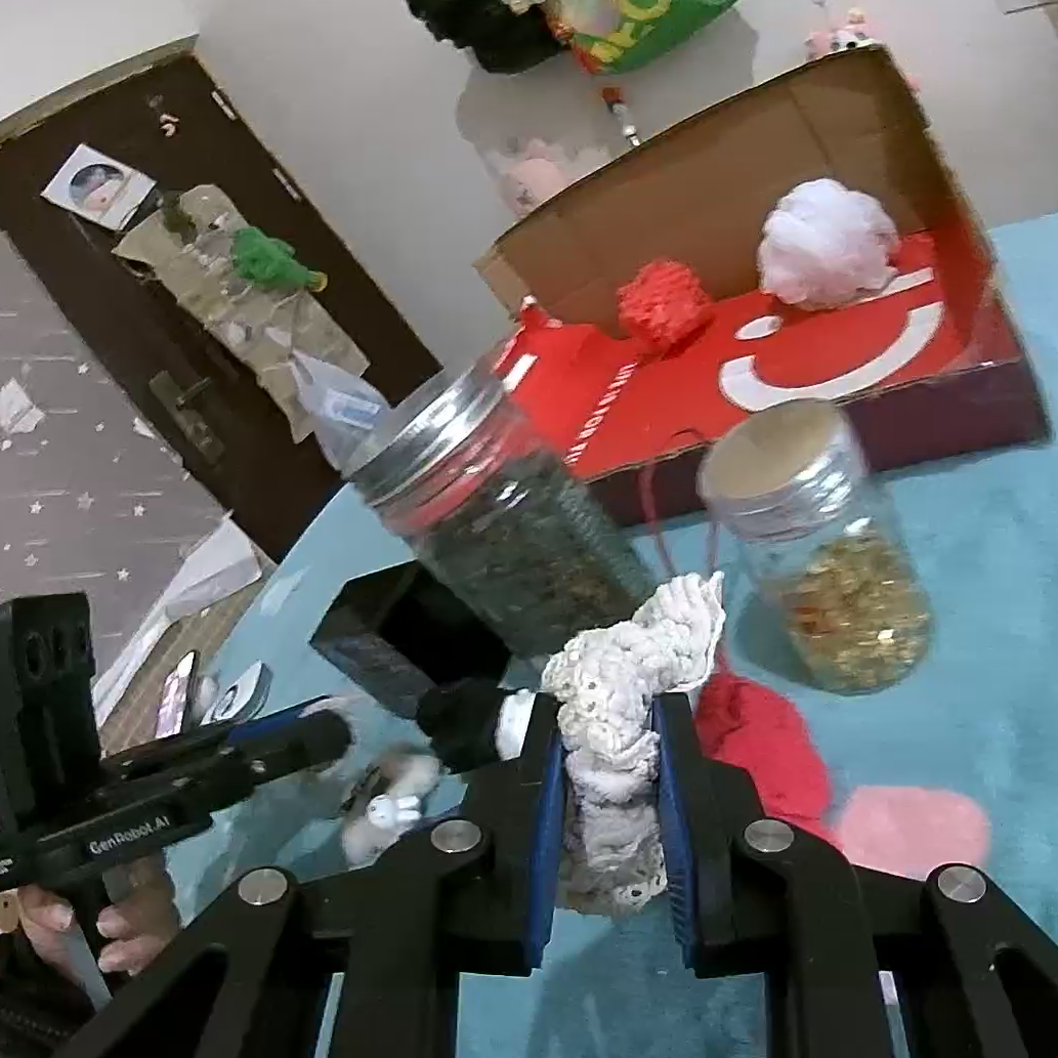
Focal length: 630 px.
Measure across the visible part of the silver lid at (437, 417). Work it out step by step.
Actual size ≈ 5.1 cm
Edge pixels: (356, 487), (491, 372)
Size in pixels = √((491 - 356)² + (487 - 372)²) = 177 px
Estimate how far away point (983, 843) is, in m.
0.119
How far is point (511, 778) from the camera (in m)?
0.092
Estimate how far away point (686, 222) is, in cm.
42.3
